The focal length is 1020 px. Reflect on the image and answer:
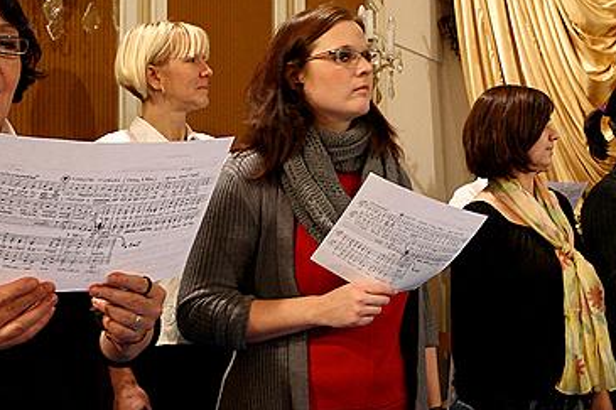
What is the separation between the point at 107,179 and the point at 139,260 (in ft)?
0.42

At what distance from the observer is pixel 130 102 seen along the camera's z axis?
3134 mm

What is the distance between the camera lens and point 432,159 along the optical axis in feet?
17.8

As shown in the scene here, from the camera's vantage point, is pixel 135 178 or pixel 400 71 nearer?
pixel 135 178

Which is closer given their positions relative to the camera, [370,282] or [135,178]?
[135,178]

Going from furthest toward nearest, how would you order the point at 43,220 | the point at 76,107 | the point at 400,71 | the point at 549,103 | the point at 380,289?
the point at 400,71
the point at 76,107
the point at 549,103
the point at 380,289
the point at 43,220

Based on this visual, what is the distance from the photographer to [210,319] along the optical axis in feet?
5.71

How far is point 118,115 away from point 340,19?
1.31m

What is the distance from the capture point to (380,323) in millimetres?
1809

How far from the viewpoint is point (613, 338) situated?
8.27 feet

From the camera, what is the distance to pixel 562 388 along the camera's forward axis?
88.9 inches

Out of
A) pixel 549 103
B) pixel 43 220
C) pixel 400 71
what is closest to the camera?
pixel 43 220

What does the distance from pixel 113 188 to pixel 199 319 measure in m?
0.61

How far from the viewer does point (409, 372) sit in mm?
1845

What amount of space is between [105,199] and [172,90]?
162cm

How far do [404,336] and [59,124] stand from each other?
135 centimetres

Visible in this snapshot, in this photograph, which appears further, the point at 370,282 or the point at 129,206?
the point at 370,282

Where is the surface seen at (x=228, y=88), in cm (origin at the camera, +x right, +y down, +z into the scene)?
(-27, -41, 358)

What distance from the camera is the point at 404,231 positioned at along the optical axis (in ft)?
5.33

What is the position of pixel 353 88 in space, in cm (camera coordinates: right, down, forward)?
(8, -21, 186)

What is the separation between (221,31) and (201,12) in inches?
5.0

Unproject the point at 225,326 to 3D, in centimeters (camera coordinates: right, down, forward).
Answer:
(-14, 20, 173)

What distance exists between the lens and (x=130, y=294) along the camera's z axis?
4.24 ft
